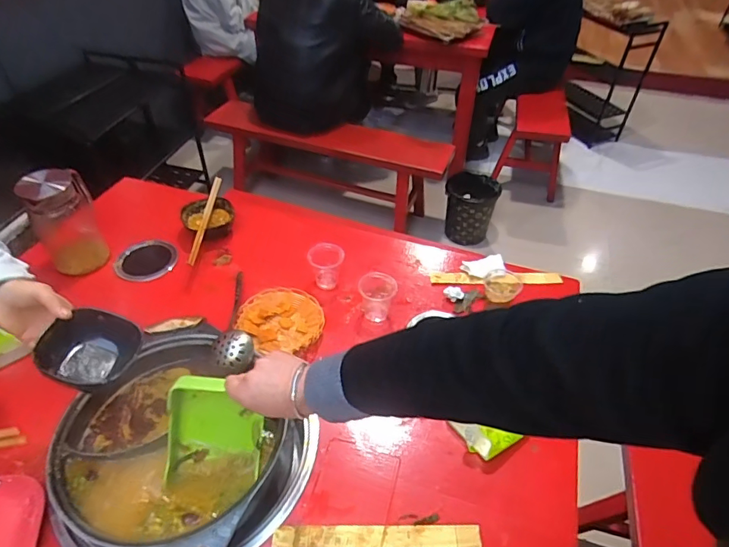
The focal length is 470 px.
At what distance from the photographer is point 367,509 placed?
0.627 m

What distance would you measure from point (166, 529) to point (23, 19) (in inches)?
73.85

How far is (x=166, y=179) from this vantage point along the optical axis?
2.092m

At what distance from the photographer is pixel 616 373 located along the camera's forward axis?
0.289 m

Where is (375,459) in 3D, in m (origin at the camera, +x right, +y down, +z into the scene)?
(0.016, 0.266, 0.677)

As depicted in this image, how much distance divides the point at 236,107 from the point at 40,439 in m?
1.546

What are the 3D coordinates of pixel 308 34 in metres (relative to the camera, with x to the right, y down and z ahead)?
(-0.197, -0.840, 1.663)

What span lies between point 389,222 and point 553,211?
29.80 inches

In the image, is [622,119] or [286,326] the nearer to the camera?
[286,326]

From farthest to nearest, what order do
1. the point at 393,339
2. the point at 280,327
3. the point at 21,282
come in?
the point at 280,327 → the point at 21,282 → the point at 393,339

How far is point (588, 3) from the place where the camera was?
2.368 m

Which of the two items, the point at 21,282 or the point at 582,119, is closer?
the point at 21,282

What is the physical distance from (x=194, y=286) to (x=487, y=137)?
1.967m

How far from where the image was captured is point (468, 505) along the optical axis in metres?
0.631

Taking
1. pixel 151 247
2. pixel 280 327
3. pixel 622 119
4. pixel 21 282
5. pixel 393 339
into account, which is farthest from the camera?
pixel 622 119

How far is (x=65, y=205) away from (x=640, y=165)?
2.573 metres

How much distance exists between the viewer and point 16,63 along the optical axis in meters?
1.672

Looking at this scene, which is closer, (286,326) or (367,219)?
(286,326)

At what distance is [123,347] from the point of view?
603mm

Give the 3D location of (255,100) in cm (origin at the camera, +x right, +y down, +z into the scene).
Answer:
(-46.6, -74.1, 203.3)

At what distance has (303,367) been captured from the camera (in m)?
0.552

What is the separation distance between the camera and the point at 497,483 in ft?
2.123

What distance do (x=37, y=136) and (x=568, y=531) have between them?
1.652 m
